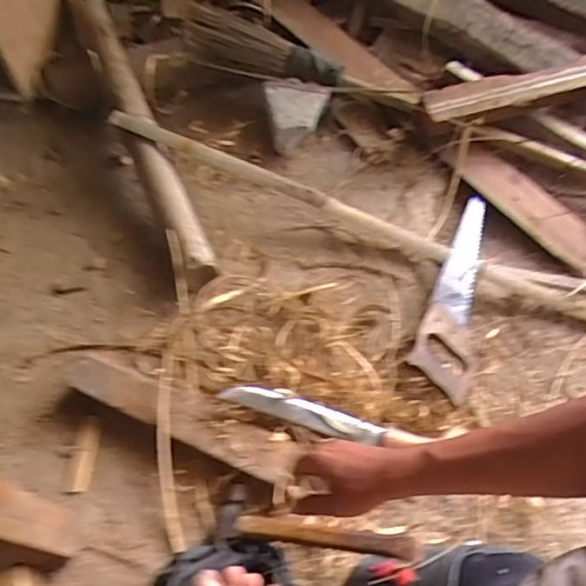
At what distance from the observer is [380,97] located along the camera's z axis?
1049 millimetres

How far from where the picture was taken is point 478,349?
846 mm

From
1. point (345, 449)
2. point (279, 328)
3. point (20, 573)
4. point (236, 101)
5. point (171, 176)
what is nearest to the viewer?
point (345, 449)

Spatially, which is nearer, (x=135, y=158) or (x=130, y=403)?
(x=130, y=403)

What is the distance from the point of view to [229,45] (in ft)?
3.48

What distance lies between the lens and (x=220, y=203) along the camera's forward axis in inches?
38.67

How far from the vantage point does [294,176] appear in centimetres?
101.8

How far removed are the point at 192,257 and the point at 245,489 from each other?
1.136 ft

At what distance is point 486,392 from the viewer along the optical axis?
0.81m

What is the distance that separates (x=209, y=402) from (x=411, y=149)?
0.55m

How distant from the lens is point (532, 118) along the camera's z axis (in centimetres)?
100.3

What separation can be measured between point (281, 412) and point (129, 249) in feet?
1.33

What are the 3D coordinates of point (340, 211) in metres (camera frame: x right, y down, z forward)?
(0.079, -0.132, 0.926)

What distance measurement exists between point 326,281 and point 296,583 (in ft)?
1.40

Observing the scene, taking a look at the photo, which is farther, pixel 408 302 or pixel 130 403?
pixel 408 302

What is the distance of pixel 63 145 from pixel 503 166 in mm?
796

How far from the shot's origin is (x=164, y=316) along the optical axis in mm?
872

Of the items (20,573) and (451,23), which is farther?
(451,23)

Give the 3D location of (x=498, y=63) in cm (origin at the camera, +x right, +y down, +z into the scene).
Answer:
(40.0, -44.3, 109.4)

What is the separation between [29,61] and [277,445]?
2.744 feet

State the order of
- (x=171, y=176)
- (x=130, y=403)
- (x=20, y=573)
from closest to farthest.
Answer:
1. (x=20, y=573)
2. (x=130, y=403)
3. (x=171, y=176)

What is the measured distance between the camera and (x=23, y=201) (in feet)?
3.33

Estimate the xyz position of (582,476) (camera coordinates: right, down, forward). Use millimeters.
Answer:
(232, 147, 427)
